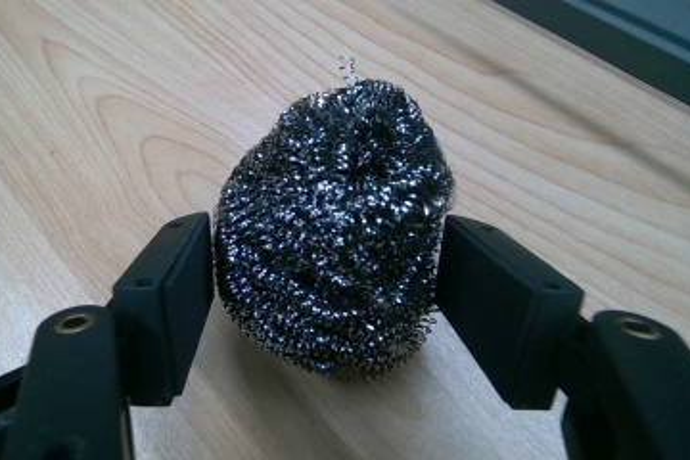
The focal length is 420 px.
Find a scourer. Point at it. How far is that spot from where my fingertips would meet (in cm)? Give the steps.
Where the fingertips would meet: at (323, 254), depth: about 11.2 cm
Scourer: at (338, 190), depth: about 7.3 cm
Ahead = object depth - fingertip depth = 7.3 - 11.2 = -3.9 cm
Right of the fingertips: about 0.0 cm
Down from the fingertips: about -1.3 cm
Distance = sqrt(ahead^2 + right^2 + down^2) = sqrt((-3.9)^2 + 0.0^2 + (-1.3)^2) = 4.1 cm
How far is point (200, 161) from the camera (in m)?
0.146
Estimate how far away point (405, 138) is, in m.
0.076
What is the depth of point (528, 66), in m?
0.168
